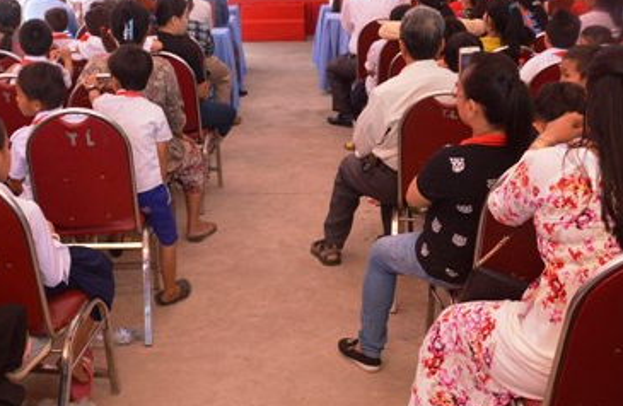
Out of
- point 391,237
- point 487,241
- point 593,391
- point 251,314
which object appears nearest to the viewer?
point 593,391

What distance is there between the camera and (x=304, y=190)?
4797mm

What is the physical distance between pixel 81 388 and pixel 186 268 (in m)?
1.14

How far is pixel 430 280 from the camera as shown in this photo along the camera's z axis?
101 inches

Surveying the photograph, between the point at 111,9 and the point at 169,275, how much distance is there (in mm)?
1840

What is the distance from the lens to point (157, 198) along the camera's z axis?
10.2ft

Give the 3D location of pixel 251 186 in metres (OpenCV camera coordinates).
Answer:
(-0.35, -0.09, 4.86)

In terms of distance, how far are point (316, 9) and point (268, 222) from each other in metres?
8.22

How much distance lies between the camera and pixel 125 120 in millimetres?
3046

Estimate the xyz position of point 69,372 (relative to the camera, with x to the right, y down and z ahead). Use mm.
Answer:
(-640, 448, 2214)

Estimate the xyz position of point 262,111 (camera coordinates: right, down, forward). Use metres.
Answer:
(-0.40, -0.74, 6.81)

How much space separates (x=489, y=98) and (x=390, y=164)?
3.52ft

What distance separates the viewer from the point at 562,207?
6.15 feet

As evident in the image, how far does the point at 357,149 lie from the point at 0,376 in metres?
1.94

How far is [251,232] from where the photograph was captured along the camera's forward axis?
4136mm

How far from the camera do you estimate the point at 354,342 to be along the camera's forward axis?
9.69 ft

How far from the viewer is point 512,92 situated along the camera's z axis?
2.33 meters

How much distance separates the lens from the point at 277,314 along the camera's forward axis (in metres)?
3.27

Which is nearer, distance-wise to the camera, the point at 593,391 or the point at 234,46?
the point at 593,391

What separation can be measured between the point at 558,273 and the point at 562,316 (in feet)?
0.30

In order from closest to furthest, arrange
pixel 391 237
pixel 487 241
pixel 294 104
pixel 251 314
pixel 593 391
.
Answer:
pixel 593 391
pixel 487 241
pixel 391 237
pixel 251 314
pixel 294 104

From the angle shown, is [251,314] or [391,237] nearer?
[391,237]
